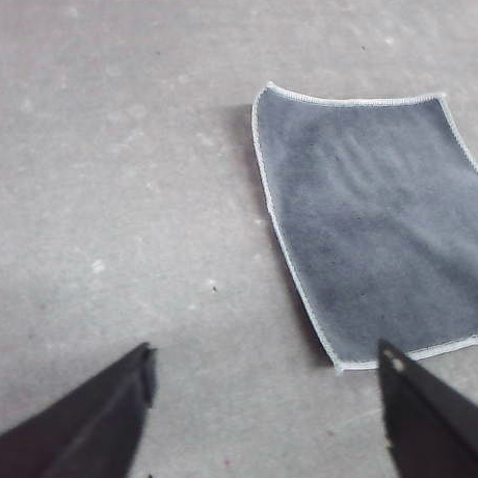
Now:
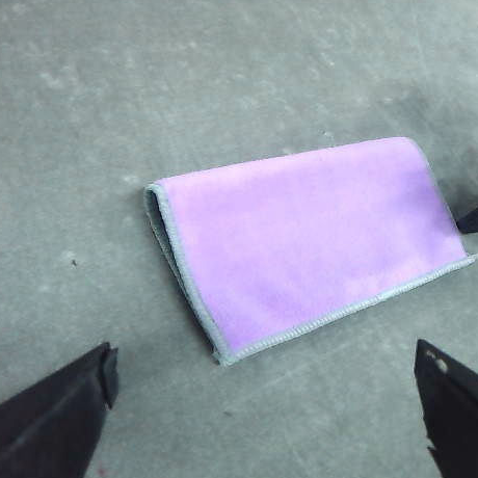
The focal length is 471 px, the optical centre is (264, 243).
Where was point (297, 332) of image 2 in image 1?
hidden
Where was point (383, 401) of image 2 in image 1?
hidden
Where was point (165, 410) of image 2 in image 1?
[279, 421]
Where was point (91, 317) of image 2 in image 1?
[225, 334]
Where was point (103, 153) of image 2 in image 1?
[240, 199]
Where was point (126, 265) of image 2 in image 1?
[253, 294]
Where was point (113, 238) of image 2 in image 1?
[245, 271]
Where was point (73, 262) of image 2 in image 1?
[213, 287]
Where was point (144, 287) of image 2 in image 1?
[267, 314]
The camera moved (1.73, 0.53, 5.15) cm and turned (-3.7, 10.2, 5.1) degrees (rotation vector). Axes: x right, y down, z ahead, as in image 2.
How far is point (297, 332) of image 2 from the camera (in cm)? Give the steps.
Match in image 1: hidden, so can't triangulate
Depth: about 29.0 cm
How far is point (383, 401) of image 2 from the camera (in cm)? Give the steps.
Match in image 1: hidden, so can't triangulate
Depth: about 29.7 cm
